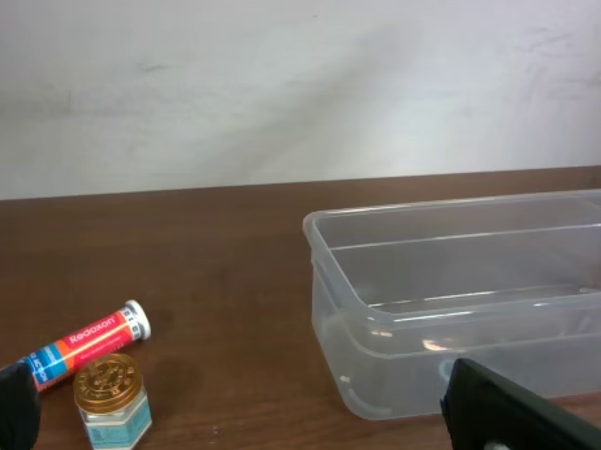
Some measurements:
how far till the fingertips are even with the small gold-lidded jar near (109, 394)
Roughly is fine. Around 12 centimeters to go.
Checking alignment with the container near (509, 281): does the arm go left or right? Confirmed: right.
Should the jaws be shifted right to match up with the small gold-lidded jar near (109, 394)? No.
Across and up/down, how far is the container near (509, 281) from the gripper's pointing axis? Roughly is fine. Move 24 centimeters to the right and 14 centimeters down.
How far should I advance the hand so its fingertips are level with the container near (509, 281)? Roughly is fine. 26 centimeters ahead.
